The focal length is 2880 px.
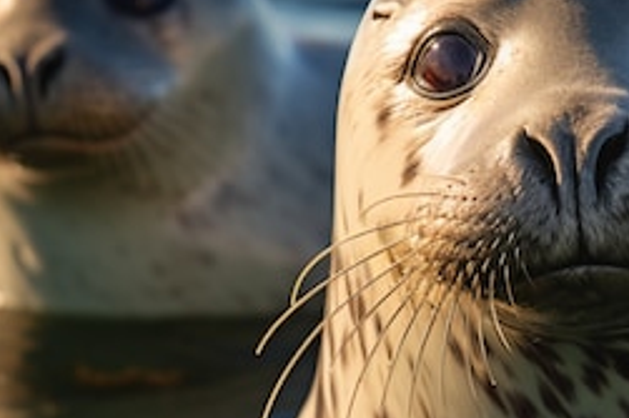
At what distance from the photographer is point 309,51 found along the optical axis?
7.98 metres

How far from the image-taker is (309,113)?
7581mm

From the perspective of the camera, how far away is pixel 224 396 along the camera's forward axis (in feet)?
20.2

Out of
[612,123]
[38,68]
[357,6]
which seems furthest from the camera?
[357,6]

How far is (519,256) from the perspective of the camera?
3.24 meters

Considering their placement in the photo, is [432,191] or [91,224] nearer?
[432,191]

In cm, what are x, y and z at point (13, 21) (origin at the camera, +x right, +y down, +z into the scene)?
(-69, -43, 670)

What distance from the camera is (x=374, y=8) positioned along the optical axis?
391 cm

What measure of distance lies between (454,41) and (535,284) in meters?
0.50

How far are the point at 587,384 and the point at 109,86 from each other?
10.3 ft

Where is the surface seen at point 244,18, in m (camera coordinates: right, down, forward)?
(-0.18, -0.48, 7.30)

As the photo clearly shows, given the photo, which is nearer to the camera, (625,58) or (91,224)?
(625,58)

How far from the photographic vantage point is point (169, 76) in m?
6.89

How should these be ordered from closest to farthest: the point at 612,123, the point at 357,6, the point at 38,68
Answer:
1. the point at 612,123
2. the point at 38,68
3. the point at 357,6

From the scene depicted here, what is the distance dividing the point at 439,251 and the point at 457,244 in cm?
6

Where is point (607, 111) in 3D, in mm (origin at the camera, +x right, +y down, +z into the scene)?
(336, -112, 3293)

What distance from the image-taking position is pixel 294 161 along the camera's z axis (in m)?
7.44

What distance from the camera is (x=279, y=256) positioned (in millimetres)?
7250

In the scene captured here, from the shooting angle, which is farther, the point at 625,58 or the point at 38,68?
the point at 38,68

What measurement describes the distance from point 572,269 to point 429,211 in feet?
0.80

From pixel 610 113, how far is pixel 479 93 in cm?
30

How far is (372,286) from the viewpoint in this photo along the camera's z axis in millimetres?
3797

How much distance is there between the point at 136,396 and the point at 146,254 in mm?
943
